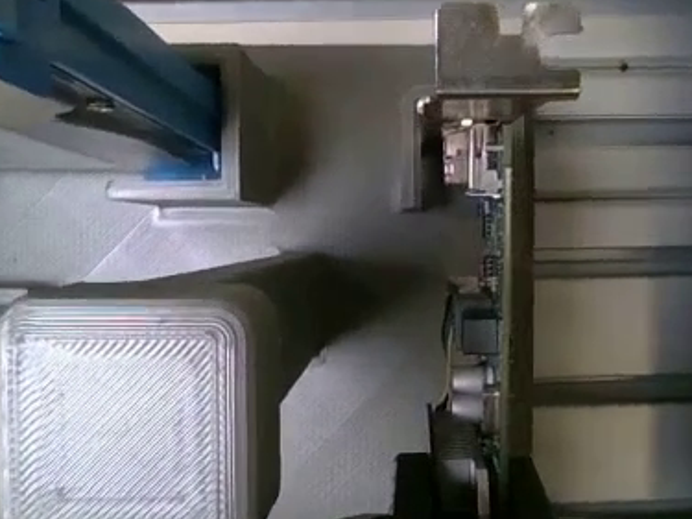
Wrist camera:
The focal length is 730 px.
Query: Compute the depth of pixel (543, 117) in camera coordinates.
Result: 21.7 cm
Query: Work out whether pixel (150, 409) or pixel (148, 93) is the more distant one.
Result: Pixel (148, 93)
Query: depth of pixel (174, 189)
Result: 18.6 cm
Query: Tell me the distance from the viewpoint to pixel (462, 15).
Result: 12.3 cm
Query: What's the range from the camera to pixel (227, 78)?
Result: 18.0 cm
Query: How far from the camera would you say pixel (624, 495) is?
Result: 21.8 cm
